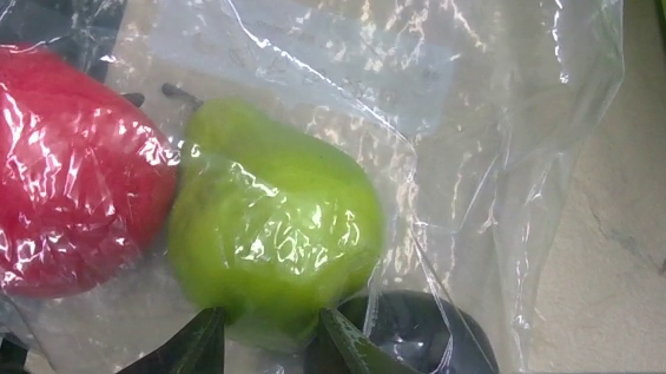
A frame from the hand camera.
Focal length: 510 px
When passing the red apple over to the green pear, does the object travel leftward in the photo?
A. no
B. yes
A
Would the red apple have to move rightward in the image to sit directly above or below the green pear?
A. yes
B. no
A
